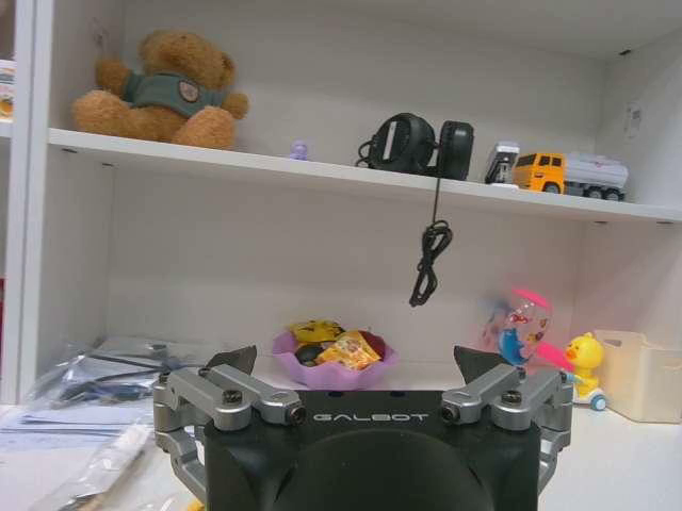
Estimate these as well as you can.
Nearer to camera: the spot at 597,362, or the spot at 610,329?

the spot at 597,362

Nearer to camera: the spot at 626,399, or the spot at 341,76?

the spot at 626,399

Nearer to camera: the spot at 658,388, or the spot at 255,36?

the spot at 658,388

How far is the spot at 341,76 to the spot at 597,362?

26.7 inches

depth of the spot at 256,279

31.5 inches

Tell me the distance between the spot at 255,36 and the spot at 256,279.

17.6 inches

